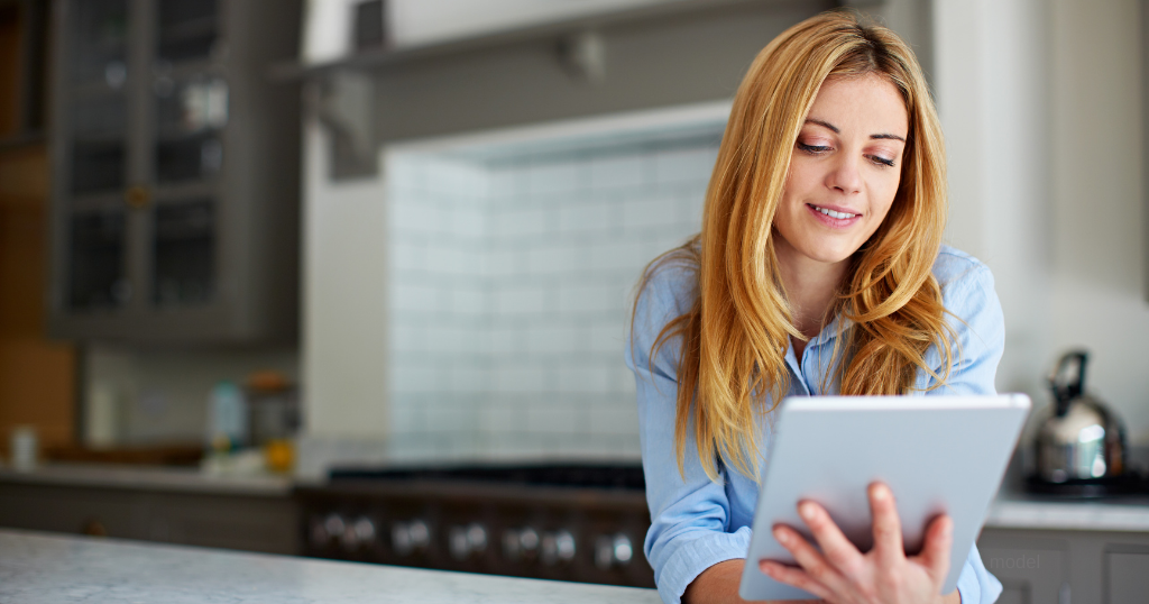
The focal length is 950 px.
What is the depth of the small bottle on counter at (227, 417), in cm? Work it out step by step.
Edge pixels: (227, 381), (227, 452)
Physical size ≈ 29.8 cm
Size in pixels = 452 - 381 = 71 px
Depth = focal length × physical size / size in pixels = 950 × 29.8 / 71 = 398.7 cm
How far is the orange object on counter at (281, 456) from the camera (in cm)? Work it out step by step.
Edge pixels: (279, 438), (279, 473)
Physical size ≈ 13.4 cm
Size in pixels = 473 - 438 = 35 px
Depth = focal length × physical size / size in pixels = 950 × 13.4 / 35 = 363.7 cm
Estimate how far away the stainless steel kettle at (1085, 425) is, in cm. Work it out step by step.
Edge pixels: (1079, 350), (1079, 480)
Physical size ≈ 31.8 cm
Size in pixels = 480 - 350 = 130 px
Depth = focal length × physical size / size in pixels = 950 × 31.8 / 130 = 232.4 cm
